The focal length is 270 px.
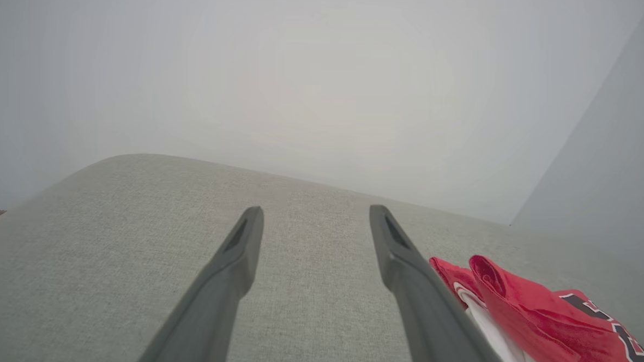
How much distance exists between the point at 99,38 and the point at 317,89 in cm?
47.0

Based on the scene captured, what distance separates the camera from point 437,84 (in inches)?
23.15

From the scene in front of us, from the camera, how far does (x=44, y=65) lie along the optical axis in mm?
549

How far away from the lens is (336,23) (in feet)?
1.711

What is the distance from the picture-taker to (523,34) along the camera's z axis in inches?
20.99

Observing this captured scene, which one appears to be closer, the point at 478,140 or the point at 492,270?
the point at 492,270

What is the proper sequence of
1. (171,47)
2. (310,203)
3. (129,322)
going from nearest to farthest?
(129,322), (310,203), (171,47)

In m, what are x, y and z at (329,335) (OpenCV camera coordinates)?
(0.006, 0.131, 0.231)

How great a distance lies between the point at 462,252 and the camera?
1.170ft

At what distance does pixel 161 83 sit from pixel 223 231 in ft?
1.482

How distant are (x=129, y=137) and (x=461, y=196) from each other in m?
0.864

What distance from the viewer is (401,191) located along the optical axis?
2.363 ft

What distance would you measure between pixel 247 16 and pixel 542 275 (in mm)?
651

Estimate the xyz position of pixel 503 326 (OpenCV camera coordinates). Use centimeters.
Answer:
(15.9, 12.8, 23.5)

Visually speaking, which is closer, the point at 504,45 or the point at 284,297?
the point at 284,297

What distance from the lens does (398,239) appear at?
0.301ft

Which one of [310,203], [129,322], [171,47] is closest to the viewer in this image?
[129,322]

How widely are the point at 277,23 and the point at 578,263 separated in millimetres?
671

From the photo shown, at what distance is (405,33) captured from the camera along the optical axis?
0.532 m

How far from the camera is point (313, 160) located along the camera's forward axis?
67.0 cm

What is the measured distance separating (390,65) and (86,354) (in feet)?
2.026

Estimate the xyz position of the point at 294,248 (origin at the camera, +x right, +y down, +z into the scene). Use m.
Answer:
(-0.031, 0.077, 0.306)

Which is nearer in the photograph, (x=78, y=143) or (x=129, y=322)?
(x=129, y=322)
